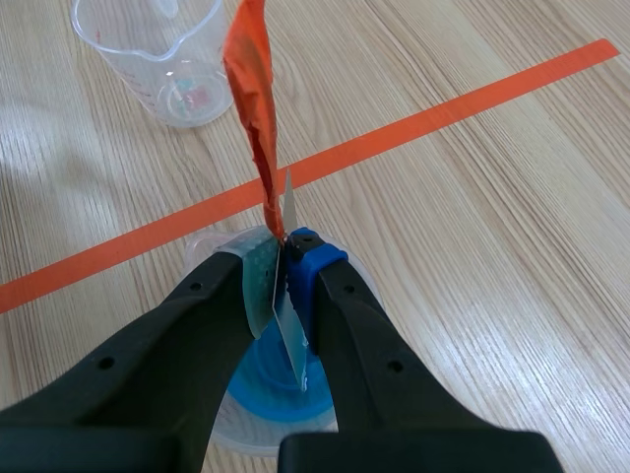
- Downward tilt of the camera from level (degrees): 70 degrees
